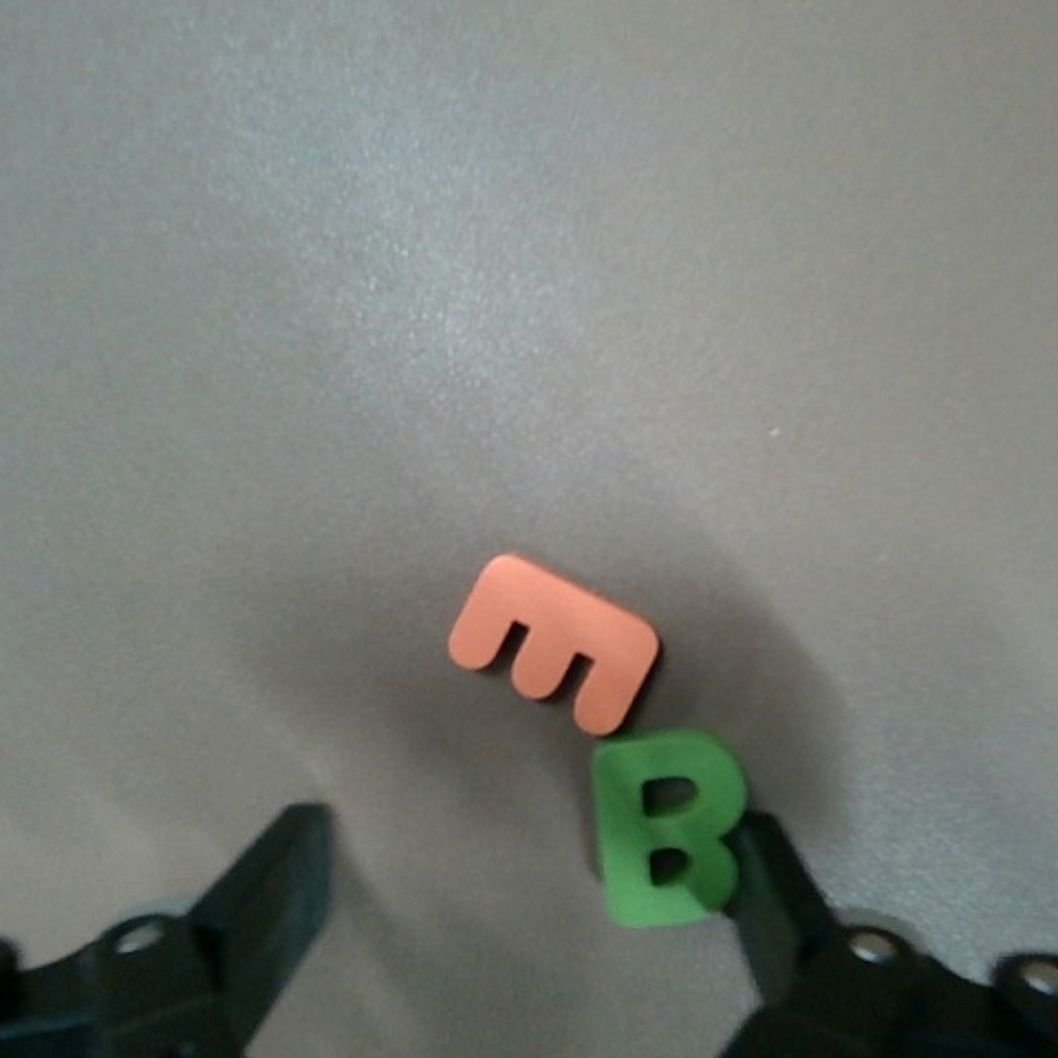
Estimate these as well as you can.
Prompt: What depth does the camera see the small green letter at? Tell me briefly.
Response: About 142mm from the camera.

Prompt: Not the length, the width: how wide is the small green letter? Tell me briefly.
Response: 23mm or so.

